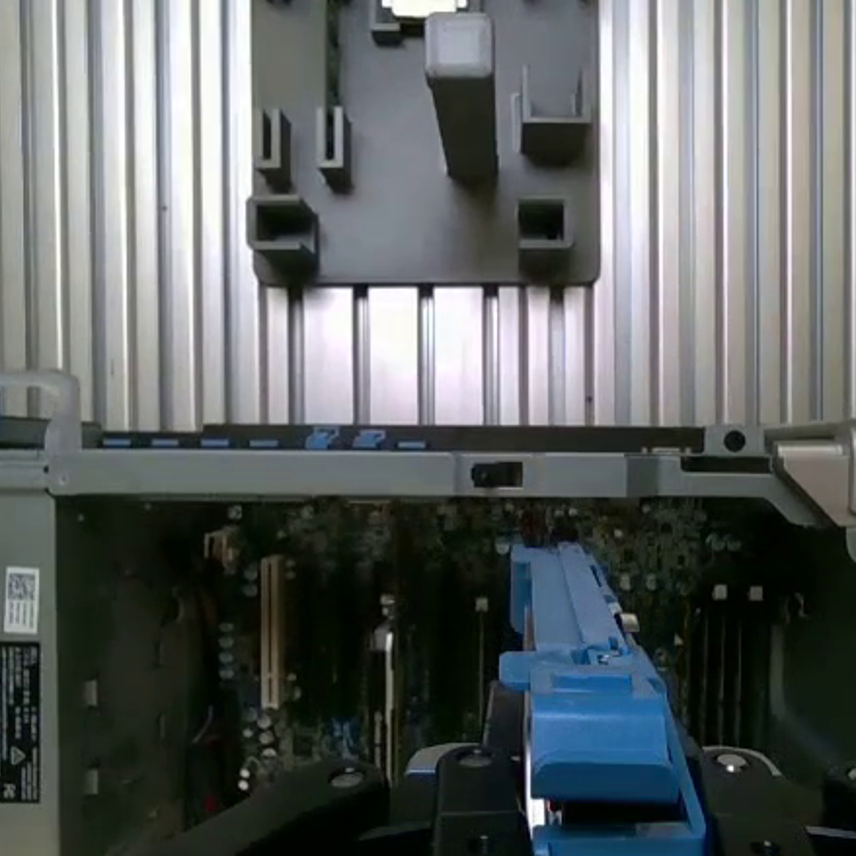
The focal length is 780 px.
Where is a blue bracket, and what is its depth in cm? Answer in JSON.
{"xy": [603, 736], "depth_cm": 10.9}
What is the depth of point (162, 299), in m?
0.465
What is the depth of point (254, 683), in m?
0.448
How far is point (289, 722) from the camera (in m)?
0.451
